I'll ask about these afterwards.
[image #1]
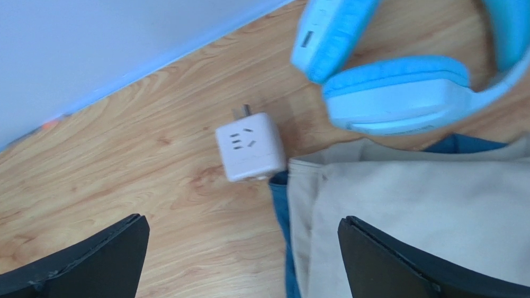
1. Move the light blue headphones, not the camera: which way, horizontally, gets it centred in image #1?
left
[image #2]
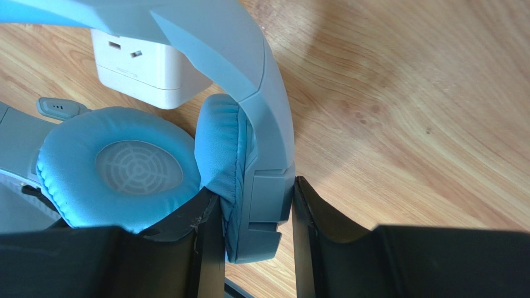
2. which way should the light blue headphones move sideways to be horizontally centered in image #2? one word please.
right
